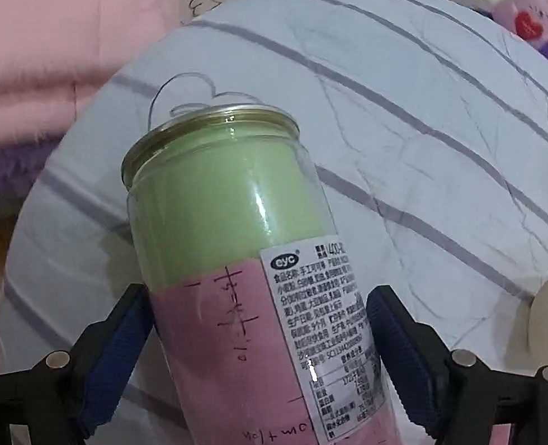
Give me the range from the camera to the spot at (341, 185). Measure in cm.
15.5 cm
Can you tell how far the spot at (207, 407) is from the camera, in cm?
8.6 cm
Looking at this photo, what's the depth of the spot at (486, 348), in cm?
14.4 cm
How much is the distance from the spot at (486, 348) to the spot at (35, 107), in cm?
57.5 cm
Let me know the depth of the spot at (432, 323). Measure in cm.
14.4 cm
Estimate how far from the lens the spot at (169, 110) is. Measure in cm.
15.3 cm
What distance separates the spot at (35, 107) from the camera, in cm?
39.9 cm
